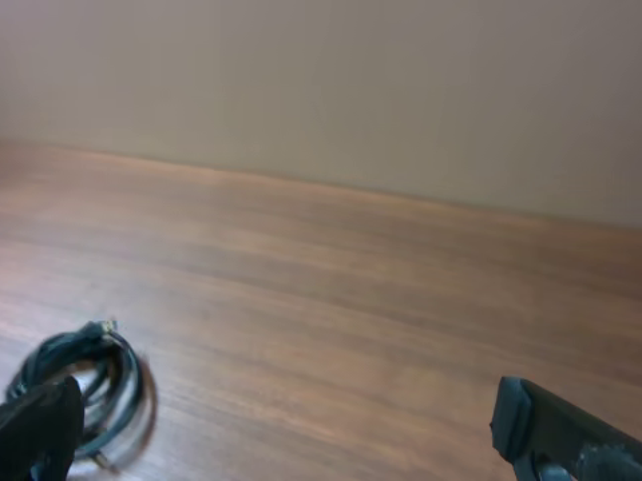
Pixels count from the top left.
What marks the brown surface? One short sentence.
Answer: It has darker and lighter wood-grain streaks.
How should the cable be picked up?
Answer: Grip several loops together, gently.
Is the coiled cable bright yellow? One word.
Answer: No.
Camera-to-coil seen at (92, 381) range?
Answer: 416mm
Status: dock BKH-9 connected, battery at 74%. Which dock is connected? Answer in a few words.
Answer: Dock BKH-9.
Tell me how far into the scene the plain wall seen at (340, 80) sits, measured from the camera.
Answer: 572mm
